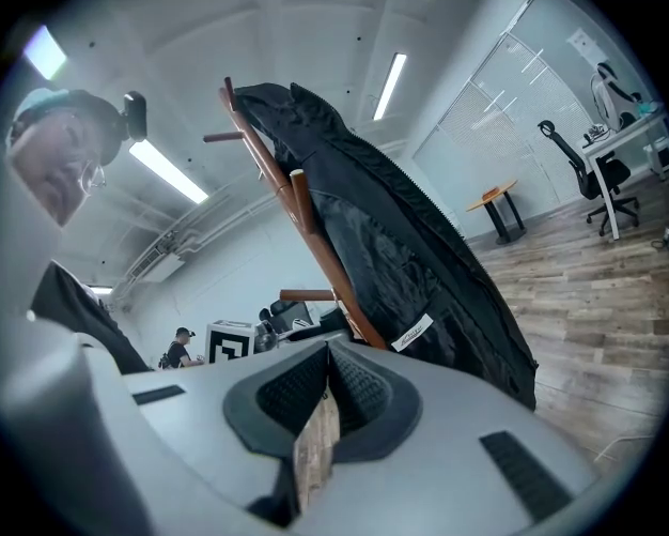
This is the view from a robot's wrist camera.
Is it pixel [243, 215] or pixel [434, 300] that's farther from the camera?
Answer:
pixel [243, 215]
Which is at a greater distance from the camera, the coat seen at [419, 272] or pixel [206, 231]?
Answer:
pixel [206, 231]
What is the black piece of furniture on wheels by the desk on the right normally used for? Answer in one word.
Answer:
Sitting
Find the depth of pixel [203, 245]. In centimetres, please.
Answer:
258.9
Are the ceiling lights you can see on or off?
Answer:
They are on.
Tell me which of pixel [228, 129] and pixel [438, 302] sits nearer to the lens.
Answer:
pixel [438, 302]
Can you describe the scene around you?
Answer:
I'm in a bright office-like room with white walls, long ceiling lights and a wood-look floor. A dark item of clothing hangs from a brown wooden stand right in front of my gripper, and a person wearing a cap is close by on the left. Another person in a cap is further back, and there is a desk with a black office chair on the right.
